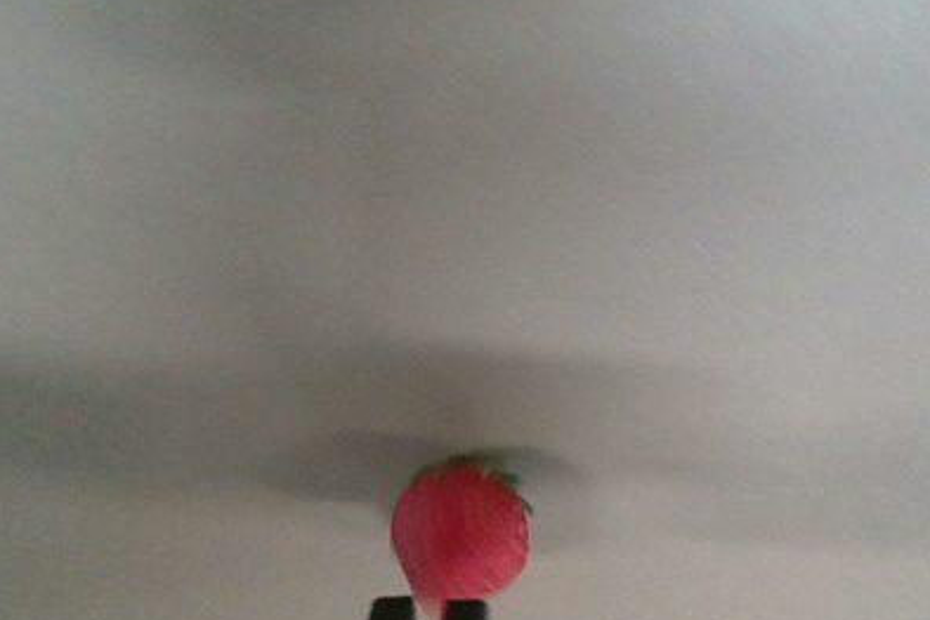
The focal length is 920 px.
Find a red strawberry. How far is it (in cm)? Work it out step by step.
Location: (461, 536)
Opposite edges: (437, 465), (485, 596)
Size in pixels = √((485 - 437)² + (596 - 465)²) = 140 px
Actual size ≈ 3.1 cm
Distance = focal length × actual size / size in pixels = 920 × 3.1 / 140 = 20.4 cm
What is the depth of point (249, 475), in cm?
22.5
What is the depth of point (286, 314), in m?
0.207
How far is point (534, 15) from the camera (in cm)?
17.7
